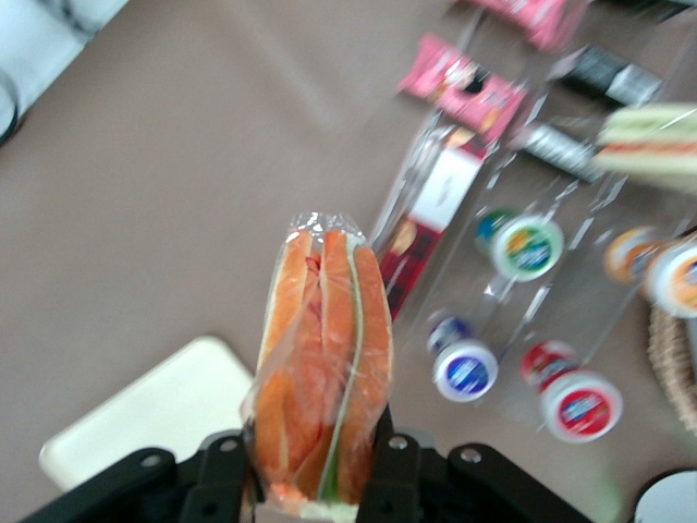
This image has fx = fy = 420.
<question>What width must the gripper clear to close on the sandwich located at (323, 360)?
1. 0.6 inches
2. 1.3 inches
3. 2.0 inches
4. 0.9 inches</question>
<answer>3</answer>
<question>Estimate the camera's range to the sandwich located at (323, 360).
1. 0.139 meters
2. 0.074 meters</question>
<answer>1</answer>
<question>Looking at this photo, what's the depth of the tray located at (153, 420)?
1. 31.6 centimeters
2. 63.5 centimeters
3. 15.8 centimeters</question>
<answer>2</answer>
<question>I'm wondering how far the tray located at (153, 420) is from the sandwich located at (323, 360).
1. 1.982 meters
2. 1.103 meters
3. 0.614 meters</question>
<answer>3</answer>
